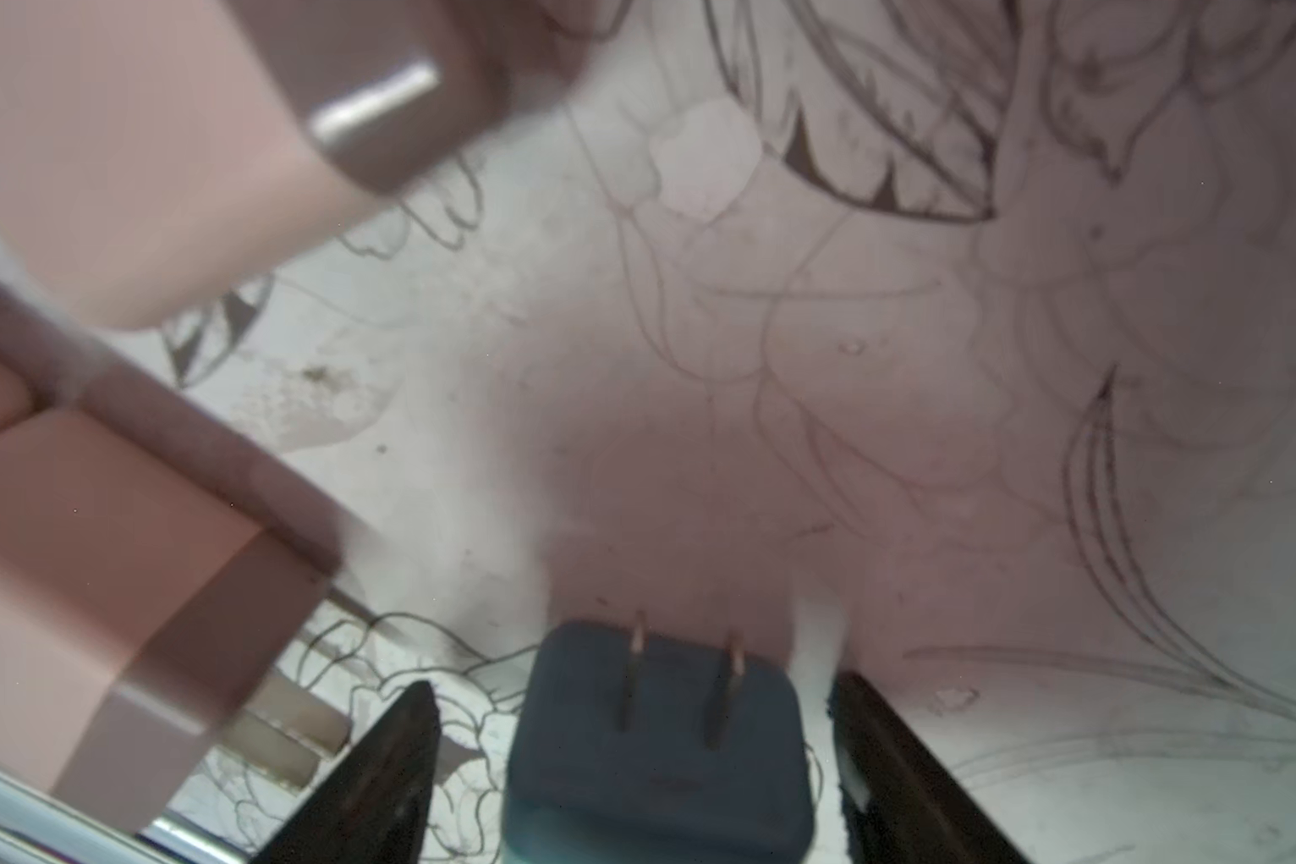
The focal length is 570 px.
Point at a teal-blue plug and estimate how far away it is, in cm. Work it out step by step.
Pixel: (657, 811)
Edge pixels: (509, 764), (806, 764)
Span in pixels = 806 − 509 = 297 px
Physical span ≈ 4.0 cm
Distance from the camera = focal length × physical span ÷ span in pixels = 570 × 4.0 ÷ 297 = 7.7 cm
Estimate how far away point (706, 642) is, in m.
0.093
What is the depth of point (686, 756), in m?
0.076
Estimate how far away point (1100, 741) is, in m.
0.094
